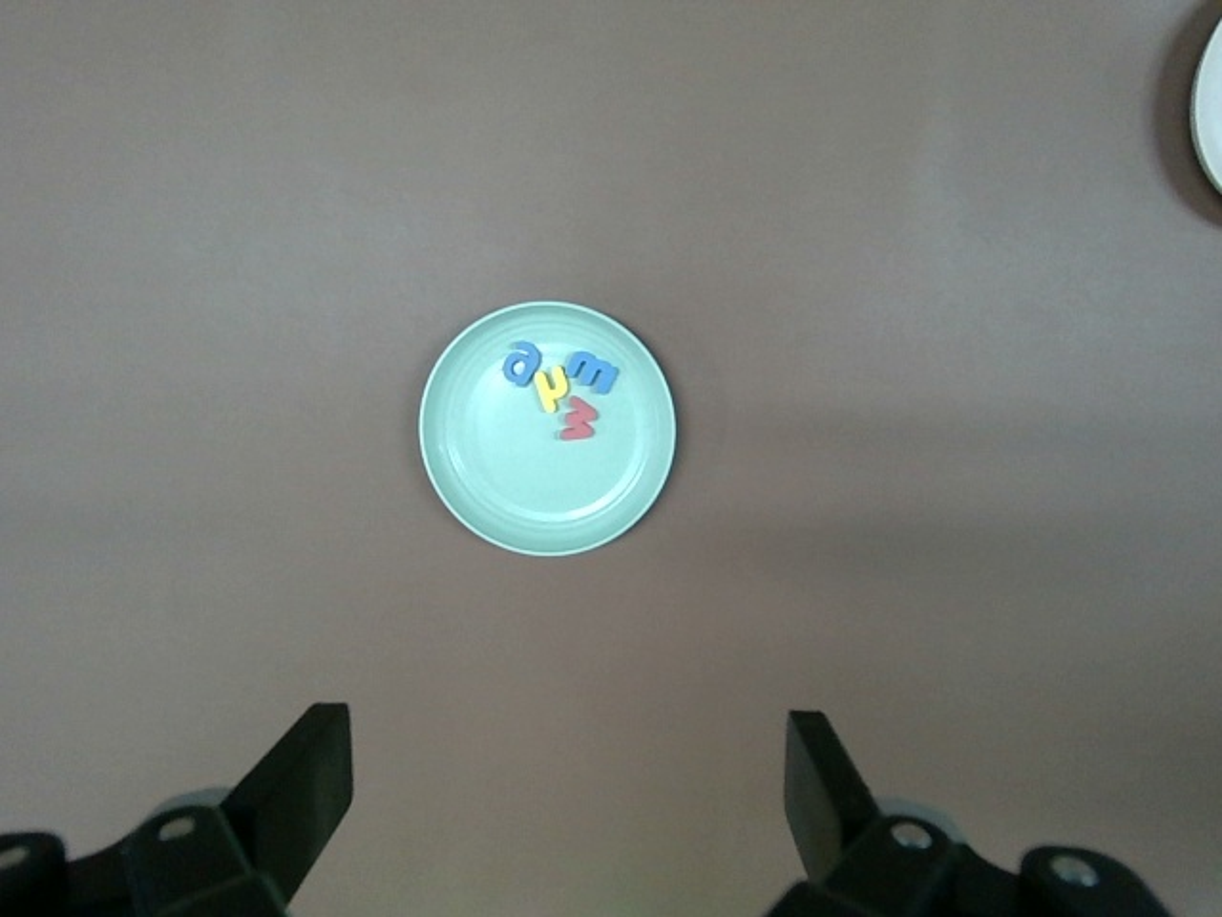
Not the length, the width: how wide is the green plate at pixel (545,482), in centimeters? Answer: 19.8 cm
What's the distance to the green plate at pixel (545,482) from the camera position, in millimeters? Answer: 601 mm
